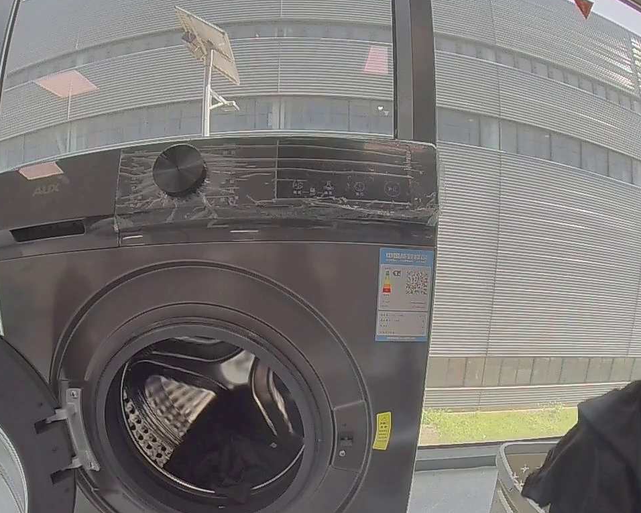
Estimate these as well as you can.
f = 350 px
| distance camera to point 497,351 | 41.5 in |
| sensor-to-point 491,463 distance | 40.7 in |
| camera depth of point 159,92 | 42.3 in |
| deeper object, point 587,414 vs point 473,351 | Point 473,351 |
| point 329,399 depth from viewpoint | 16.2 in |
